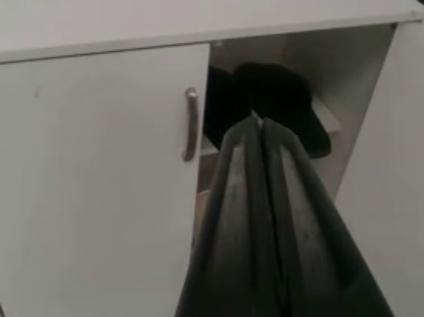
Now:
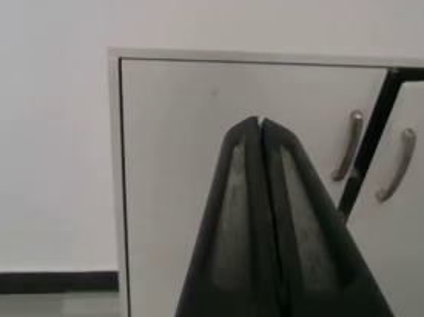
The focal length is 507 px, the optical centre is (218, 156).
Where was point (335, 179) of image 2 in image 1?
[185, 159]
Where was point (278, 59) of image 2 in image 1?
[97, 48]
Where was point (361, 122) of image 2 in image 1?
[196, 99]
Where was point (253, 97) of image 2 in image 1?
[82, 91]
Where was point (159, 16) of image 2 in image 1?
out of view
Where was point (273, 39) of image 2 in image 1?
[90, 28]
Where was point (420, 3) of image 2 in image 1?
out of view
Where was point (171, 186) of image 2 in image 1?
[18, 198]
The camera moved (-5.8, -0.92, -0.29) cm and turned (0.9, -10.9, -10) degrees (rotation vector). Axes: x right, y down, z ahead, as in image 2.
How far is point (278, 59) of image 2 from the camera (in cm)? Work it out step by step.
Same point in image 1: (97, 48)
Lens distortion: small
Without the rotation = (97, 48) rotated by (-0.9, 10.9, 10) degrees = (215, 48)
Shift in x = 215 - 278 = -63 px
Pixels from centre = 215 - 218 = -3 px
Depth = (focal length * move right - pixels from centre * move ahead) / shift = (507 * (-5.8) - (-3) * (-0.29)) / (-63) = (-2940.6 - 0.87) / (-63) = -2941.47 / (-63) = 46.7 cm
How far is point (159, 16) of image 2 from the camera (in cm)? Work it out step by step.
Same point in image 1: out of view, so can't triangulate
Depth by eye: about 48.1 cm
